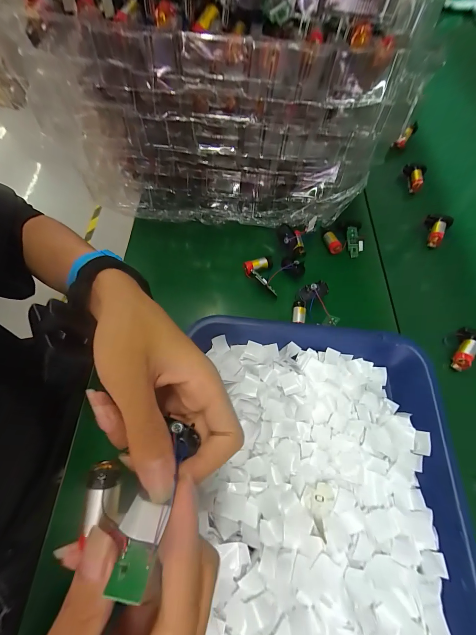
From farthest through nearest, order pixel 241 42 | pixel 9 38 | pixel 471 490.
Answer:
pixel 471 490 → pixel 9 38 → pixel 241 42

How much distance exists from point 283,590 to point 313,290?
0.260 m

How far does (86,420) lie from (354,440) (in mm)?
295

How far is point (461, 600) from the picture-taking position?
0.195 m

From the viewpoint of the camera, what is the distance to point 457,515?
21.0 centimetres

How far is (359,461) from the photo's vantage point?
24.1 centimetres

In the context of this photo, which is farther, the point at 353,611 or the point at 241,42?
the point at 353,611

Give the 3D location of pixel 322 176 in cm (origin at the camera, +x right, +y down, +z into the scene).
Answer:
(9.4, -15.6, 29.6)

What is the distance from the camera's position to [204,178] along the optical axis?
1.000 ft

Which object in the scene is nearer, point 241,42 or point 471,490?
point 241,42

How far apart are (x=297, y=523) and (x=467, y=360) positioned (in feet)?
0.804

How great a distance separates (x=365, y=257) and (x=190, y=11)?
0.967 ft

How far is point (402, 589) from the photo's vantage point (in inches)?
8.11

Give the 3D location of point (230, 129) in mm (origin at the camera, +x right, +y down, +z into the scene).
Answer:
(-6, -168, 239)

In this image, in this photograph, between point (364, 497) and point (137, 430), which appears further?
point (364, 497)

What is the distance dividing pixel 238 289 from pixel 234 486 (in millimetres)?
306

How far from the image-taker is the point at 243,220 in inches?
14.32

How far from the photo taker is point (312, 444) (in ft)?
0.793

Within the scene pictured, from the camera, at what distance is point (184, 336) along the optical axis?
171 millimetres

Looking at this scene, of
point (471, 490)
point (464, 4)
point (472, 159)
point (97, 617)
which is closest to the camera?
point (97, 617)

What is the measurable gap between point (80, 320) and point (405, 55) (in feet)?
0.942

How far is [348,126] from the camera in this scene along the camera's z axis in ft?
0.738

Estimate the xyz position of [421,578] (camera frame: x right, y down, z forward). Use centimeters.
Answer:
(14.6, 20.7, 21.1)
